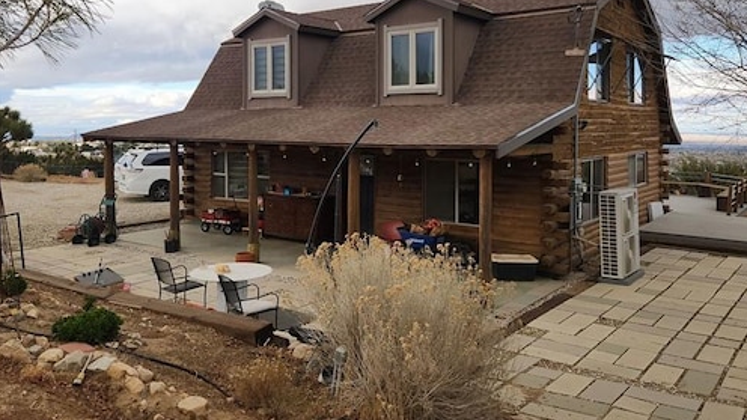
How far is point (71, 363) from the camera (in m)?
4.953
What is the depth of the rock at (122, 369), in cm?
468.4
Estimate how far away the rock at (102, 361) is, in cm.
486.3
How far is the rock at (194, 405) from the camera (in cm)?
416.4
